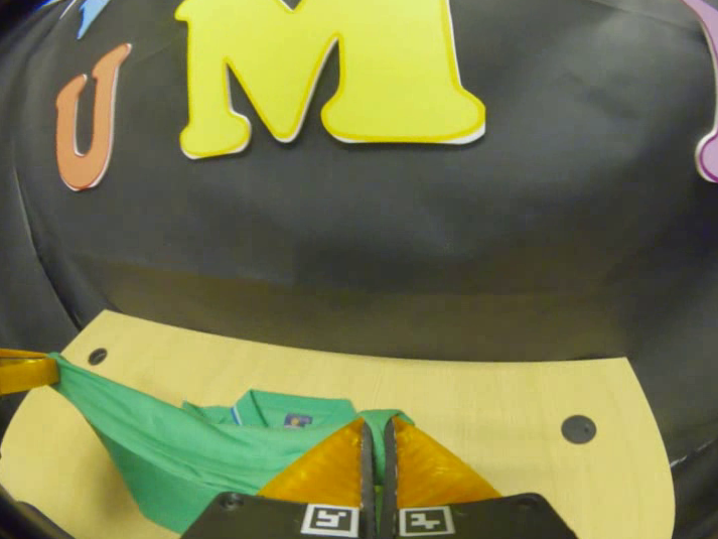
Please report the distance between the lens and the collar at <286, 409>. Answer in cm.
It's 39.3cm away.
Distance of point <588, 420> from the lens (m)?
I'd estimate 0.306m.
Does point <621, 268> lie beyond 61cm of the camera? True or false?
false
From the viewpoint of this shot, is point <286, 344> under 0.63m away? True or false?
true
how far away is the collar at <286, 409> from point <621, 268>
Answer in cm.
Somewhere around 46.5cm.
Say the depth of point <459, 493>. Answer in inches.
It's about 2.8in away.
